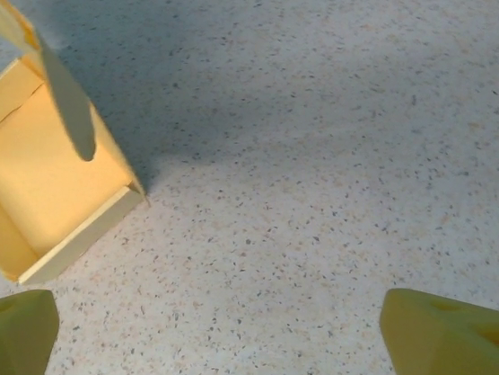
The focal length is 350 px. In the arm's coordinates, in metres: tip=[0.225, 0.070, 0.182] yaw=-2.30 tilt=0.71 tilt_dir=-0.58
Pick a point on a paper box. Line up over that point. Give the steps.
Paper box: pixel (29, 163)
Going straight down, the gripper lands at: (247, 279)
Gap right in the image: about -0.187 m
Gap up in the image: about 0.096 m
Image right, in the arm's axes = (cos(yaw), sin(yaw)) = (cos(-2.30), sin(-2.30)) = (-0.666, -0.746)
Image up, in the arm's axes = (-sin(yaw), cos(yaw)) = (0.746, -0.666)
Move = gap right * image right + gap up * image up = -0.187 * (-0.666, -0.746) + 0.096 * (0.746, -0.666) = (0.196, 0.076) m
Goal = tip + move = (0.225, 0.070) + (0.196, 0.076) = (0.421, 0.146) m
Length of the move = sqrt(0.196^2 + 0.076^2) = 0.210 m
Lined up to begin with (within 0.02 m)? 0.210 >= 0.02, so no
